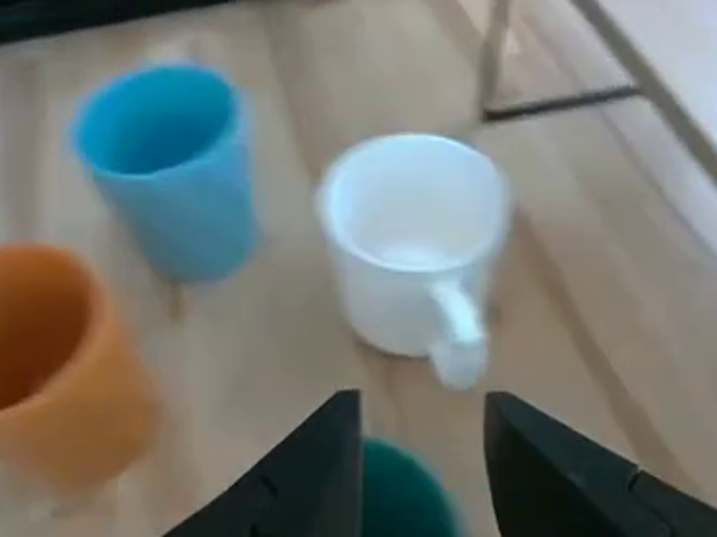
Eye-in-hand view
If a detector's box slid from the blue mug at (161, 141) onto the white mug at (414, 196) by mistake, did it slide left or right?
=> right
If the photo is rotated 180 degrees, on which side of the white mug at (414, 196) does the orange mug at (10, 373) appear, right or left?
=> right
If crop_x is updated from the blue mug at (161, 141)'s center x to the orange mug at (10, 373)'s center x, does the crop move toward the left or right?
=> left
